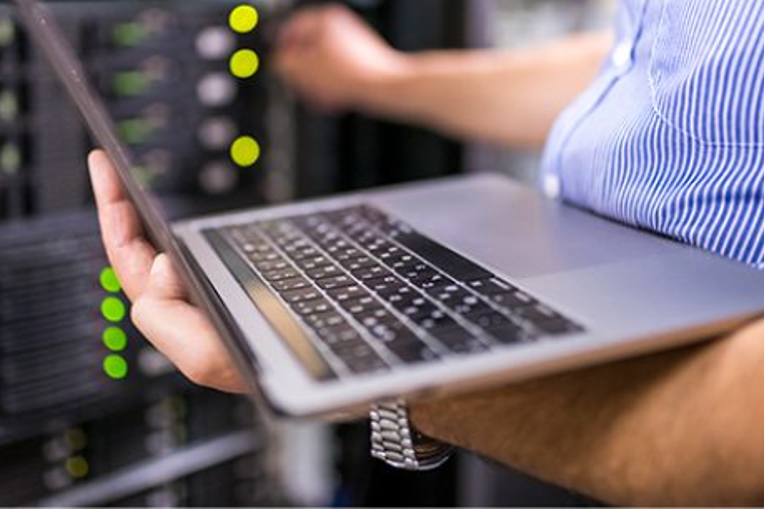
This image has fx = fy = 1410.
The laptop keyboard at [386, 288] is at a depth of 75.9 cm.
